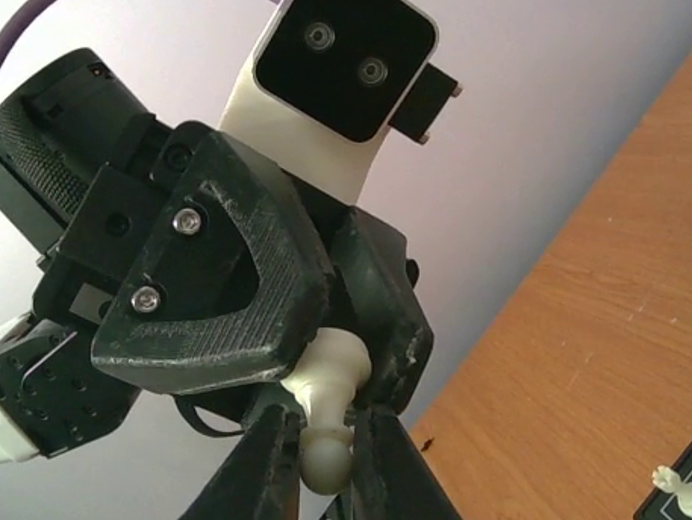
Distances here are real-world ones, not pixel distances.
A straight line from point (517, 437) to point (635, 347) would be 120mm long.
Point (635, 347) is at a depth of 436mm.
Of the two, point (671, 484) and point (517, 437), the one nearest the camera is point (671, 484).
